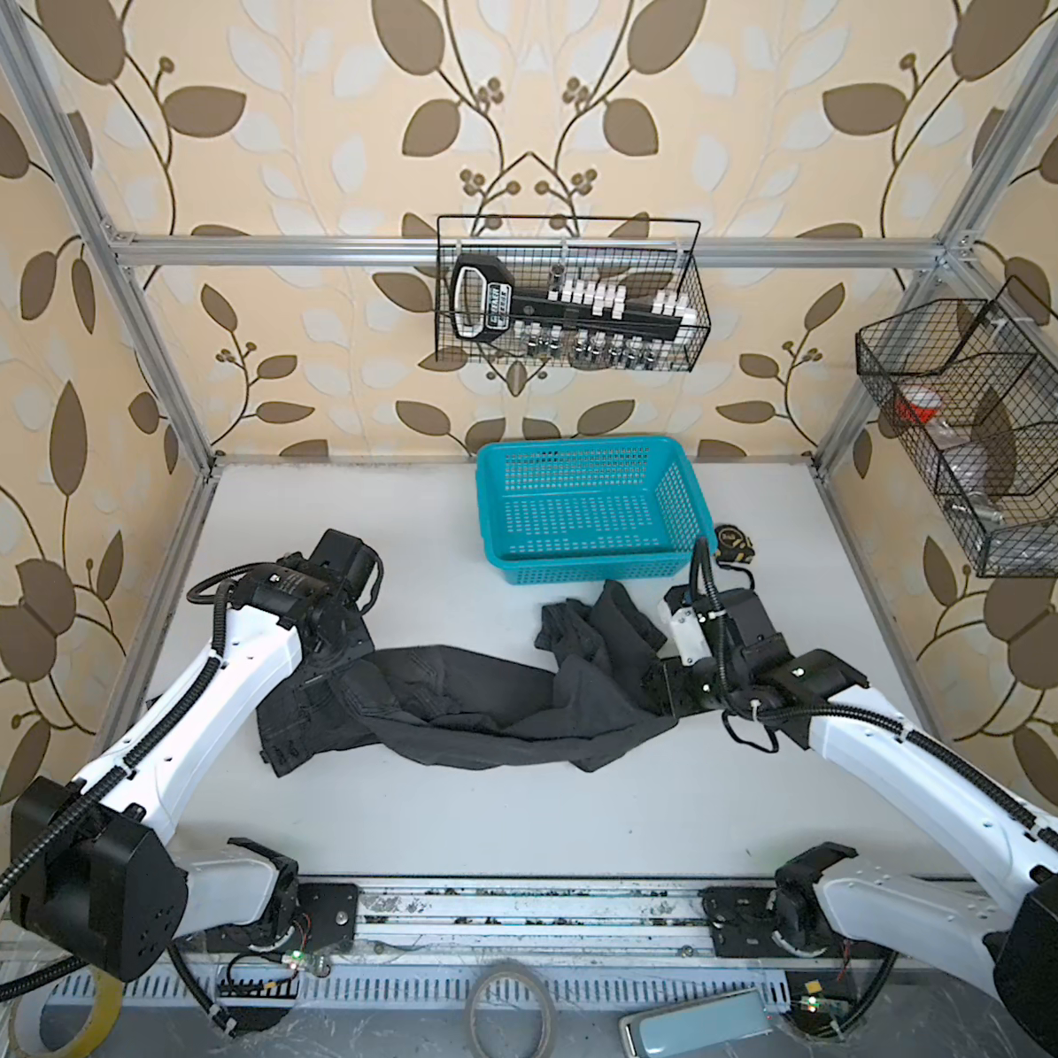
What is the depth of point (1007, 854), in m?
0.430
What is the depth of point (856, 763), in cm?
53.7
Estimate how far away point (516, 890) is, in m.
0.784
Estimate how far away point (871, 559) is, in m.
1.147
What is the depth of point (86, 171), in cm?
86.5
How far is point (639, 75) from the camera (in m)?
0.783
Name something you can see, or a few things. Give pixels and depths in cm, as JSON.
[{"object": "grey tape ring", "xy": [511, 964], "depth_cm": 73.5}, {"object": "red white small item", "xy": [920, 407], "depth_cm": 82.3}, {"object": "black white tool set", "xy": [485, 305], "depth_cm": 86.5}]
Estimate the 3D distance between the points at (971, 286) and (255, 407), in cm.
110.8
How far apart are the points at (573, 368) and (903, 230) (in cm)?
50.4
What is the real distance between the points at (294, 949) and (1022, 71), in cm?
133.1
